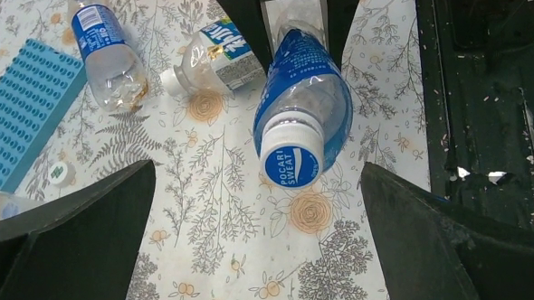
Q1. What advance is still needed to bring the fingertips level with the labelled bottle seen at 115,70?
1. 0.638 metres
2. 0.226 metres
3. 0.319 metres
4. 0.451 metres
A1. 2

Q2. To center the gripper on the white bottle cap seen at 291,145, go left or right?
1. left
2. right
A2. 2

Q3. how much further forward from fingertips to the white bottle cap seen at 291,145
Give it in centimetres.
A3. 1.3 centimetres

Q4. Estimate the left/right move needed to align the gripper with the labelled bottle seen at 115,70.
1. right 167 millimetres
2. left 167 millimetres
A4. 2

